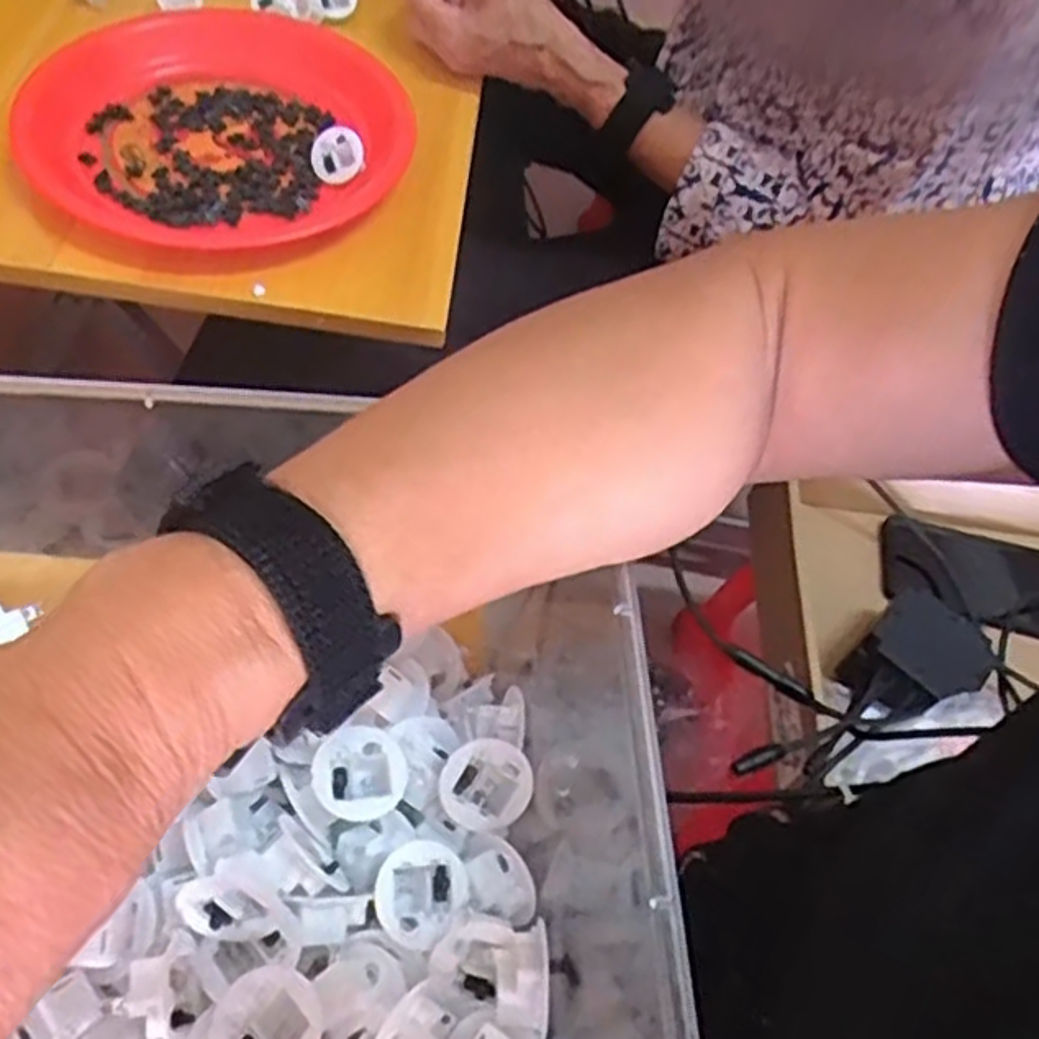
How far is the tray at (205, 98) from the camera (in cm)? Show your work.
Opposite edges: (9, 129), (416, 129)
Physical size: about 25.6 cm
Size in the image = 416 - 9 = 407 px
Focal length: about 930 px
Depth = focal length * physical size / size in the image = 930 * 25.6 / 407 = 58.5 cm
